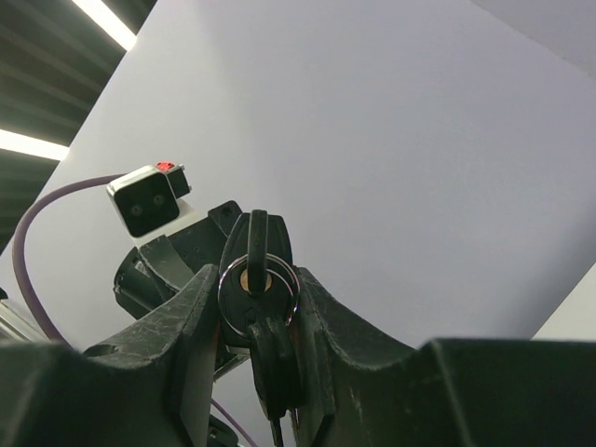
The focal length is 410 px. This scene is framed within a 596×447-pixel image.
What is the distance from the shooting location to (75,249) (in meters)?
0.786

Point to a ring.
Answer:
(262, 308)

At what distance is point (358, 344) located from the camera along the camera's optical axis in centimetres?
7.8

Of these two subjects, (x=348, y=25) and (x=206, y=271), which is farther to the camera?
(x=348, y=25)

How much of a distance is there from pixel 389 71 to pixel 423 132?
12.9 centimetres

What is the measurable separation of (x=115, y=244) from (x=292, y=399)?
0.767 meters

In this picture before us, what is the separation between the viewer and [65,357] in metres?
0.034

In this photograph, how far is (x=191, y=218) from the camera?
12.08 inches

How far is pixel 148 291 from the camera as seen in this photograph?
0.336 meters

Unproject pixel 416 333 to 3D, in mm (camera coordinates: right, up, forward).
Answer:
(223, -209, 786)

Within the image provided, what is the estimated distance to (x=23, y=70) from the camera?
6.877ft

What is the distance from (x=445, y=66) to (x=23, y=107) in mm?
2447

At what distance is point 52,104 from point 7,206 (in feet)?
2.726

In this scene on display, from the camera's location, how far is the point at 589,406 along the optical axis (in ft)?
0.107

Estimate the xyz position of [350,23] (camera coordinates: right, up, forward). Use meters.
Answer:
(0.096, 0.370, 0.756)

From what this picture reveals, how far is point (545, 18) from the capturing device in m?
0.697

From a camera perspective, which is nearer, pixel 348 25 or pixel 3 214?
pixel 348 25

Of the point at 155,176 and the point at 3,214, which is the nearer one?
the point at 155,176
